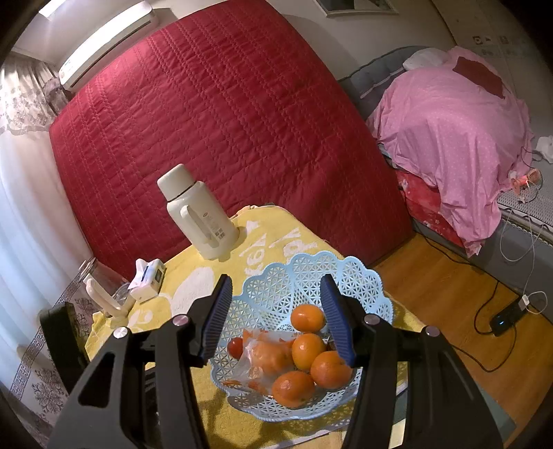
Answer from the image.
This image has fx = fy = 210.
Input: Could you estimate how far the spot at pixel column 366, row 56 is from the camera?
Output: approximately 49.7 inches
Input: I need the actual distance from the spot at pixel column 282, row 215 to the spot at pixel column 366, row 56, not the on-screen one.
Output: approximately 69.9 inches
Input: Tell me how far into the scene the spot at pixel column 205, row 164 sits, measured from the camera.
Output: approximately 38.7 inches
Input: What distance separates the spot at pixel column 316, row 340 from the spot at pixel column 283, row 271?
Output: approximately 4.8 inches
